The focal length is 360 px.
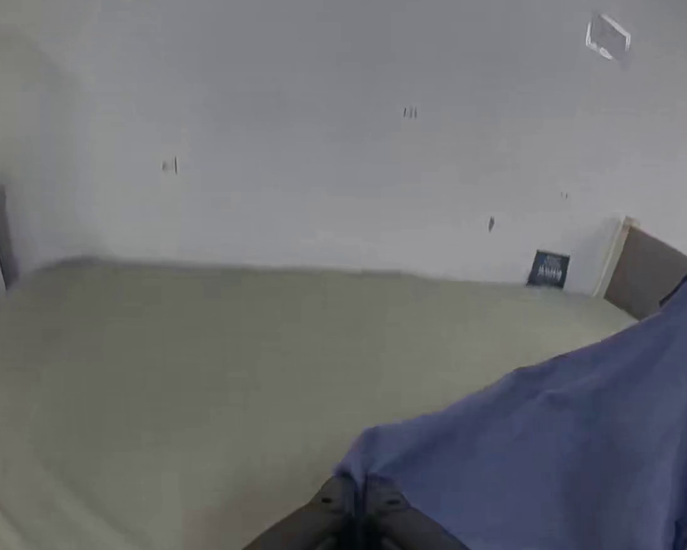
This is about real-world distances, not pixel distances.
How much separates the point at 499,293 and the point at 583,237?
49.5cm

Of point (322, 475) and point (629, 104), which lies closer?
point (322, 475)

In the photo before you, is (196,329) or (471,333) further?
(471,333)

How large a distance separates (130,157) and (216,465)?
861 mm

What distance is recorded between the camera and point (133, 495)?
0.308 m

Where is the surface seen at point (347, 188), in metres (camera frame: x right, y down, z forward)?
(0.010, -0.244, 0.984)

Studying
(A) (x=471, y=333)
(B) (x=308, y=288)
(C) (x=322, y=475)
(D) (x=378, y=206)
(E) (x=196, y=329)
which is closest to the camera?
(C) (x=322, y=475)

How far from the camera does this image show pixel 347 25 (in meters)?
0.801

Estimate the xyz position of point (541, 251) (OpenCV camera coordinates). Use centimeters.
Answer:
(70.8, -10.5, 115.1)

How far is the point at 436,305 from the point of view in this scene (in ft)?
2.881

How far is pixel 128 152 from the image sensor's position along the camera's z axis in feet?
2.777

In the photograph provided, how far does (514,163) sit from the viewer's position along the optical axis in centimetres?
101.4

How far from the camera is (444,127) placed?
94.7 cm

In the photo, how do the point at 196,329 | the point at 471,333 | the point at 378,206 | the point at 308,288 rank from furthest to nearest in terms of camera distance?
the point at 378,206
the point at 308,288
the point at 471,333
the point at 196,329

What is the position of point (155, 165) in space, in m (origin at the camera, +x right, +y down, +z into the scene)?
(-0.516, -0.316, 0.877)

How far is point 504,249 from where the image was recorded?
1128 millimetres

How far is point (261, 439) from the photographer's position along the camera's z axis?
16.69 inches

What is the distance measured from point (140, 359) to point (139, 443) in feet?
0.626

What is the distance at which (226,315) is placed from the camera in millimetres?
709

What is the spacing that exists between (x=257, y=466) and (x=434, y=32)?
107.4cm

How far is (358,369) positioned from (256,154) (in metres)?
0.638

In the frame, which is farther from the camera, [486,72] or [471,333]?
[486,72]

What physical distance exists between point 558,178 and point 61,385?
142.1 centimetres
